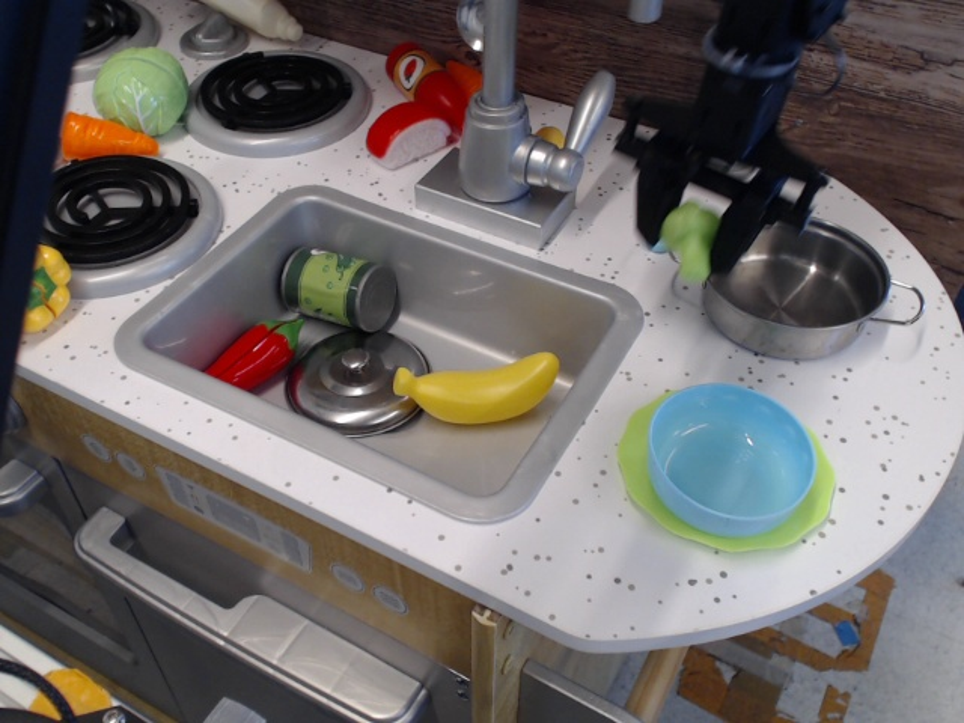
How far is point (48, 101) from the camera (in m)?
0.139
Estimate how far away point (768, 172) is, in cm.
41.2
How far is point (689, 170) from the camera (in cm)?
44.2
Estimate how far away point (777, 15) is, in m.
0.366
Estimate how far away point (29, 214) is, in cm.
14.6
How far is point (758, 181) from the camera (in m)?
0.423
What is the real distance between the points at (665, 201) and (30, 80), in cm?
36.4
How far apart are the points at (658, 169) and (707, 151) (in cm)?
2.8
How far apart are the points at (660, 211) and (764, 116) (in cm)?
7.2
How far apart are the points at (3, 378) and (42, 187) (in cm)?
3.5
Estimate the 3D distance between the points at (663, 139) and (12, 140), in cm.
35.0
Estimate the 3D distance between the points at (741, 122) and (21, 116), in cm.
33.0
